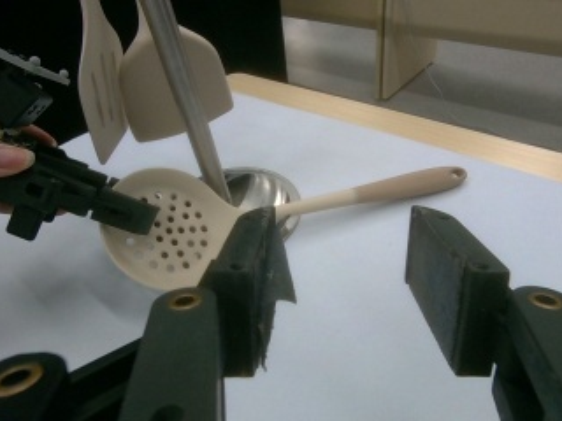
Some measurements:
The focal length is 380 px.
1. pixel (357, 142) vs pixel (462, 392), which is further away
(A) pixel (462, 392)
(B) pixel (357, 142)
B
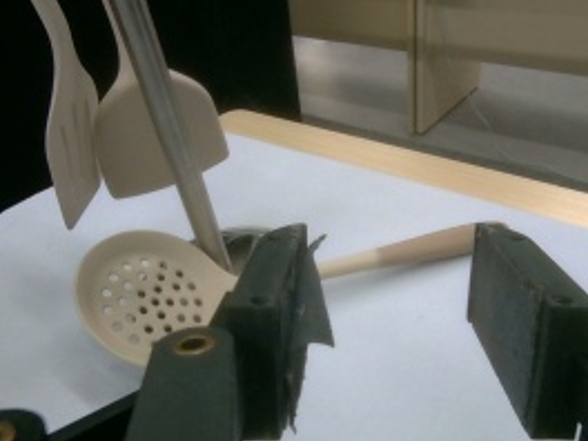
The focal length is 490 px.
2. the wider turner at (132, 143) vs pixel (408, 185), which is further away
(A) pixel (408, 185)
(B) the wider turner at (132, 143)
A
